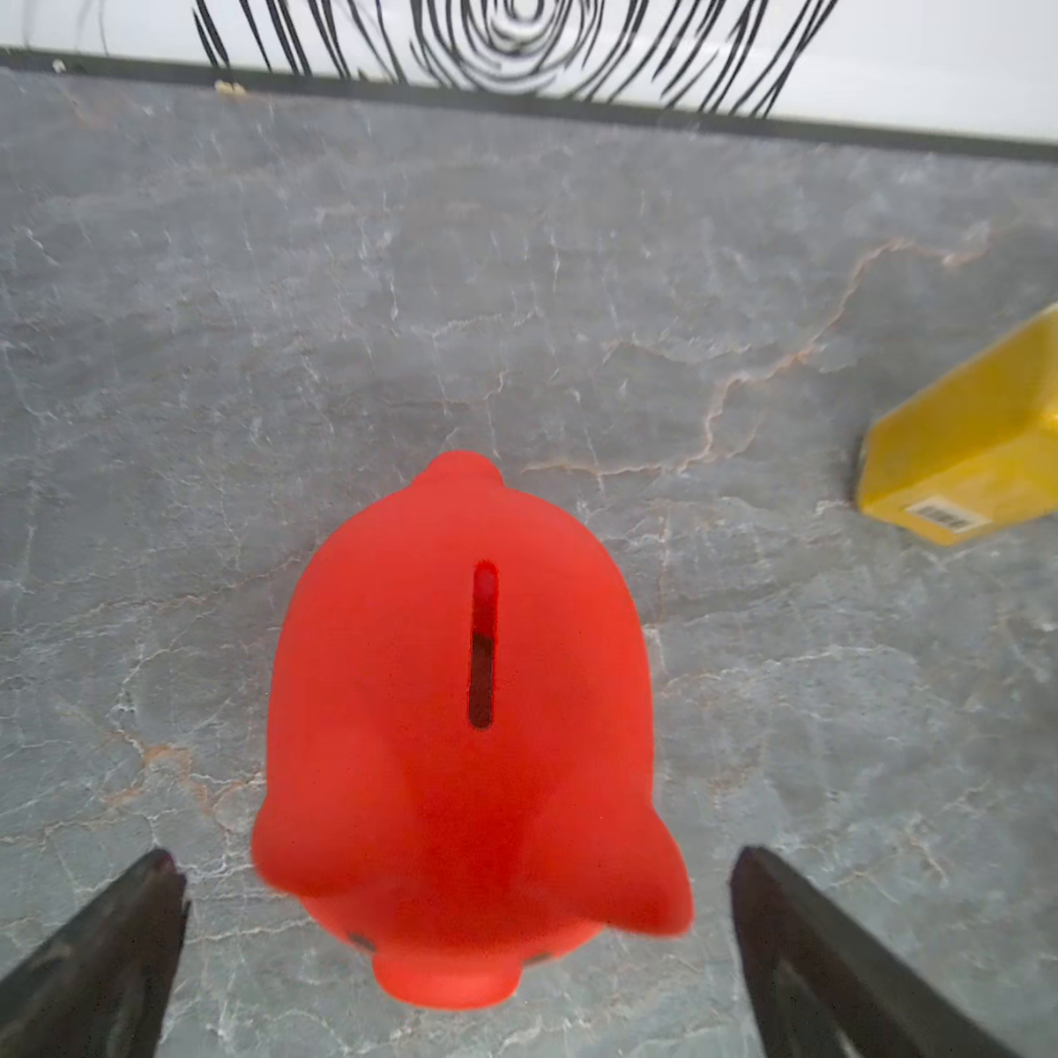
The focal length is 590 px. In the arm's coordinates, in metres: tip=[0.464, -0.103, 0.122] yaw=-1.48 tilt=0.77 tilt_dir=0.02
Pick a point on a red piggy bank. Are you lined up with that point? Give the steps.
Red piggy bank: at (457, 828)
Spot straight below the gripper: (450, 851)
Gap right in the picture ≈ 0.001 m
Gap up in the picture ≈ 0.004 m
Picture right, in the arm's axes = (cos(yaw), sin(yaw)) = (cos(-1.48), sin(-1.48)) = (0.091, -0.996)
Picture up, in the arm's axes = (-sin(yaw), cos(yaw)) = (0.996, 0.091)
Move = gap right × picture right + gap up × picture up = 0.001 × (0.091, -0.996) + 0.004 × (0.996, 0.091) = (0.004, -0.001) m
New position = tip + move = (0.464, -0.103) + (0.004, -0.001) = (0.468, -0.104) m
Distance to move = √(0.004² + (-0.001)²) = 0.004 m
Lined up (within 0.02 m)? 0.004 < 0.02, so yes
